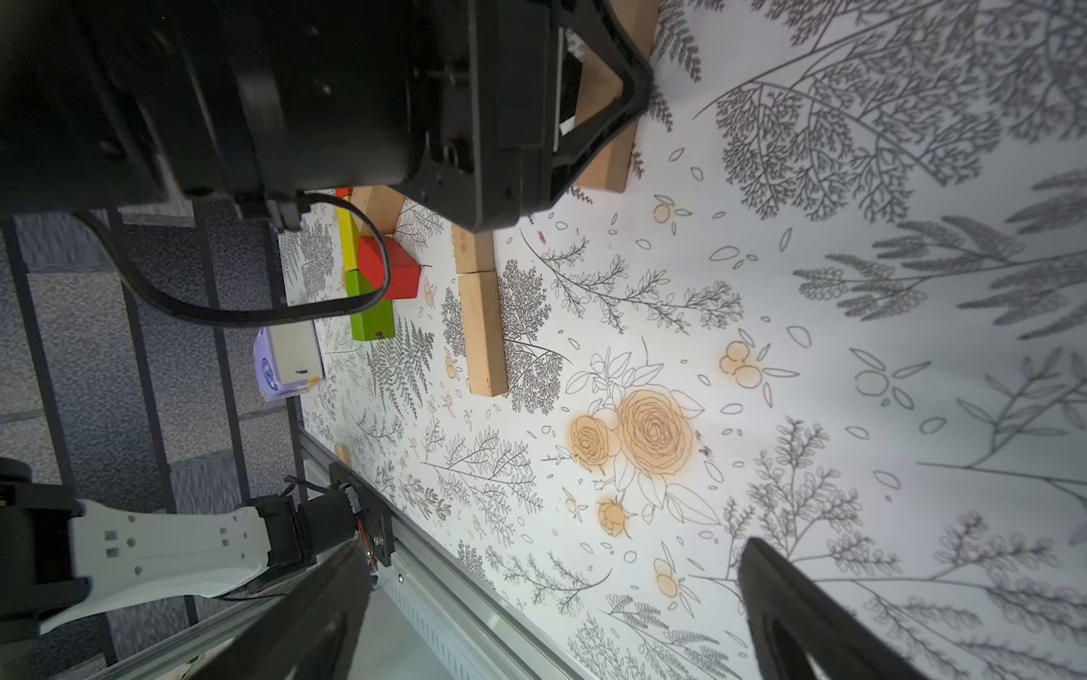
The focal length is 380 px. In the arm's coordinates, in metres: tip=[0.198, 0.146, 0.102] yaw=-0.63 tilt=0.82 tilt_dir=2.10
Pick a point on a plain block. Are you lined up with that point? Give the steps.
Plain block: pixel (481, 307)
Going straight down, the gripper lands at: (708, 443)
Gap right in the picture ≈ -0.141 m
Gap up in the picture ≈ 0.046 m
Picture right, in the arm's axes = (cos(yaw), sin(yaw)) = (cos(-0.63), sin(-0.63)) = (0.808, -0.589)
Picture up, in the arm's axes = (-sin(yaw), cos(yaw)) = (0.589, 0.808)
Move = gap right * picture right + gap up * picture up = -0.141 * (0.808, -0.589) + 0.046 * (0.589, 0.808) = (-0.087, 0.120) m
Target = tip + move = (0.198, 0.146) + (-0.087, 0.120) = (0.111, 0.266) m
Length of the move = sqrt((-0.087)^2 + 0.120^2) = 0.148 m
Lined up (within 0.02 m)? 0.148 >= 0.02, so no
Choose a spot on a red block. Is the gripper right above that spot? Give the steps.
Red block: pixel (405, 267)
Going straight down, the gripper lands at: (708, 443)
Gap right in the picture ≈ -0.243 m
Gap up in the picture ≈ 0.069 m
Picture right, in the arm's axes = (cos(yaw), sin(yaw)) = (cos(-0.63), sin(-0.63)) = (0.808, -0.589)
Picture up, in the arm's axes = (-sin(yaw), cos(yaw)) = (0.589, 0.808)
Move = gap right * picture right + gap up * picture up = -0.243 * (0.808, -0.589) + 0.069 * (0.589, 0.808) = (-0.156, 0.199) m
Target = tip + move = (0.198, 0.146) + (-0.156, 0.199) = (0.042, 0.345) m
Length of the move = sqrt((-0.156)^2 + 0.199^2) = 0.253 m
Lined up (within 0.02 m)? 0.253 >= 0.02, so no
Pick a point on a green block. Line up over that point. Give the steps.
Green block: pixel (371, 324)
Going straight down, the gripper lands at: (708, 443)
Gap right in the picture ≈ -0.303 m
Gap up in the picture ≈ 0.022 m
Picture right, in the arm's axes = (cos(yaw), sin(yaw)) = (cos(-0.63), sin(-0.63)) = (0.808, -0.589)
Picture up, in the arm's axes = (-sin(yaw), cos(yaw)) = (0.589, 0.808)
Move = gap right * picture right + gap up * picture up = -0.303 * (0.808, -0.589) + 0.022 * (0.589, 0.808) = (-0.232, 0.196) m
Target = tip + move = (0.198, 0.146) + (-0.232, 0.196) = (-0.034, 0.342) m
Length of the move = sqrt((-0.232)^2 + 0.196^2) = 0.304 m
Lined up to begin with (within 0.02 m)? 0.304 >= 0.02, so no
